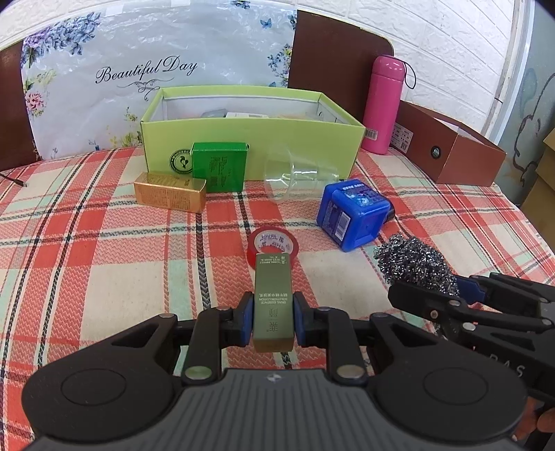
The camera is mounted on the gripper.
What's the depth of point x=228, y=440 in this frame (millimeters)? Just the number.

38

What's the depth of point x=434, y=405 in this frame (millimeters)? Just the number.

40

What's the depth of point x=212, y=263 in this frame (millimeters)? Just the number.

228

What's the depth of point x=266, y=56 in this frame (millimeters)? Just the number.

347

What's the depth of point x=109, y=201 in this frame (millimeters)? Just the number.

265

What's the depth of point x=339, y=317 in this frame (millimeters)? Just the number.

93

